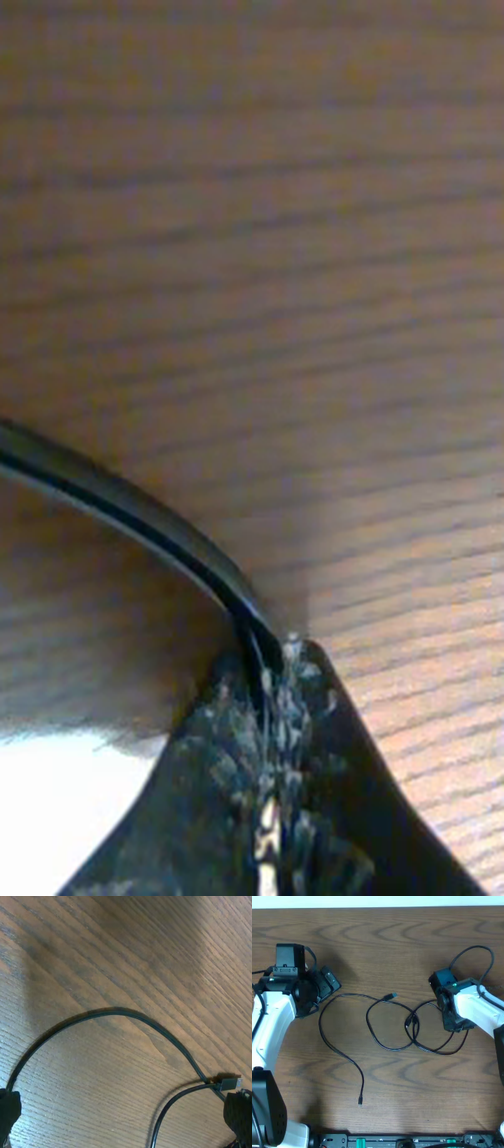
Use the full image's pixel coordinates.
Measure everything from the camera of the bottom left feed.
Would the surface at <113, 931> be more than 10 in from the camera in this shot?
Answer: nope
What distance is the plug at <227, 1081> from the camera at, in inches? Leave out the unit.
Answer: 10.4
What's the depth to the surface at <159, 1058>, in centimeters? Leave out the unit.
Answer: 22.8
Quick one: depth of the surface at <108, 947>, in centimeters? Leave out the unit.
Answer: 19.0
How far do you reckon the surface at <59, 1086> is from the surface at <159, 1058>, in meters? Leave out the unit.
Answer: 0.098
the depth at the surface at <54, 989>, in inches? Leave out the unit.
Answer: 7.1
